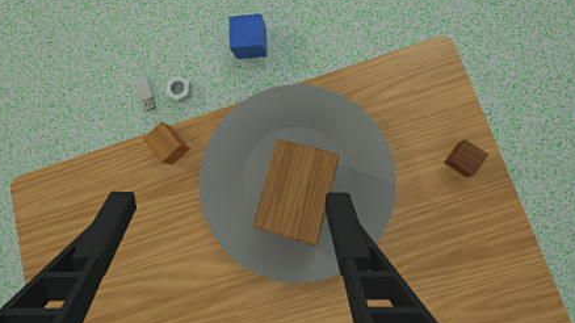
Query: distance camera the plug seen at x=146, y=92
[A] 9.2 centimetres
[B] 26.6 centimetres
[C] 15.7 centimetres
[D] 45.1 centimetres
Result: [D] 45.1 centimetres
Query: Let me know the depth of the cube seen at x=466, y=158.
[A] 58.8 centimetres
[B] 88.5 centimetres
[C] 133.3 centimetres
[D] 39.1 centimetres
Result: [D] 39.1 centimetres
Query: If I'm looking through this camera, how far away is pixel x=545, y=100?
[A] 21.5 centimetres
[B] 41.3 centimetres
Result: [B] 41.3 centimetres
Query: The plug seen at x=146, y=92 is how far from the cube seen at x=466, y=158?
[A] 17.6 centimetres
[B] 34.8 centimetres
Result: [B] 34.8 centimetres
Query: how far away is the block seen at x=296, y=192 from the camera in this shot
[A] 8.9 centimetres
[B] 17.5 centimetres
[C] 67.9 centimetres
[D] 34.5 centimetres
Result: [D] 34.5 centimetres
